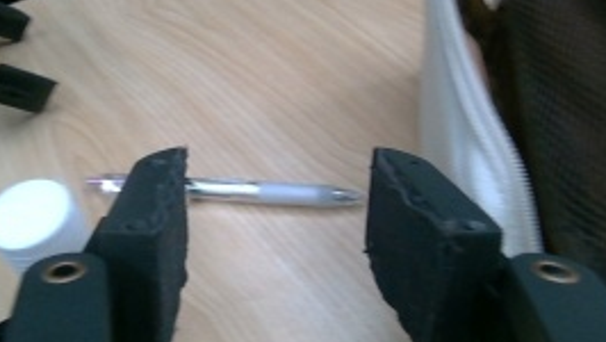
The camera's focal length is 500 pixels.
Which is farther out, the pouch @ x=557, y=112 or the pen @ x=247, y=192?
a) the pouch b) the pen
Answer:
b)
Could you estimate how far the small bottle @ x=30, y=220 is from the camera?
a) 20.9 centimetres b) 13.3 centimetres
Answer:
b)
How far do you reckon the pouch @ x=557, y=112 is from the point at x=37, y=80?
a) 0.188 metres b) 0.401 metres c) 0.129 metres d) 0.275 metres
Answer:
d)
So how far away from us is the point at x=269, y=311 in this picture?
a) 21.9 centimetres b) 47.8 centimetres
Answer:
a)
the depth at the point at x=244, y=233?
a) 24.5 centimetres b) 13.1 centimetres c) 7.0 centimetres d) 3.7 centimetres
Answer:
a)
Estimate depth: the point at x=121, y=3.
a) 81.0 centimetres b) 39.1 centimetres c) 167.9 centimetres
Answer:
b)
